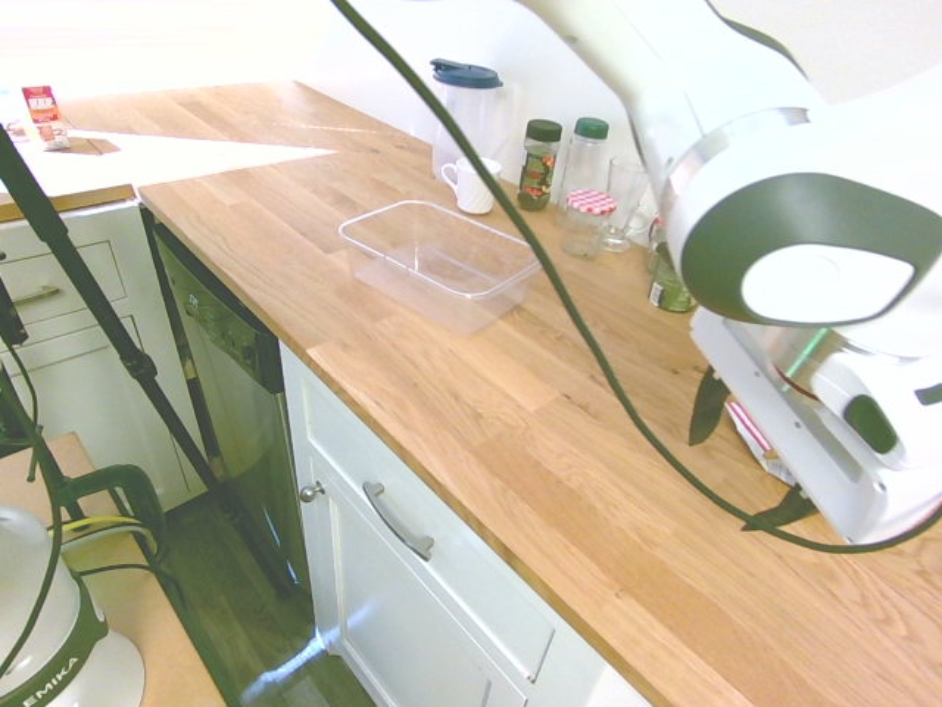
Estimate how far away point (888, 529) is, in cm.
33.1
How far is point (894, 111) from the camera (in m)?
0.242
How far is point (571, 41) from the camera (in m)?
0.305
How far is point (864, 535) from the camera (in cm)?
34.2
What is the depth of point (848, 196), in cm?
23.7
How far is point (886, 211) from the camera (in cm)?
23.8
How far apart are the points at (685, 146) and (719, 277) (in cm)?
7.5
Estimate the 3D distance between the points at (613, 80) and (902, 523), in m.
0.303
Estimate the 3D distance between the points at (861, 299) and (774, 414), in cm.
15.8
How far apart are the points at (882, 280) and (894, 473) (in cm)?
12.0
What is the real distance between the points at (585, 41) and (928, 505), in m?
0.320
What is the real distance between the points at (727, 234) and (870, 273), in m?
0.062
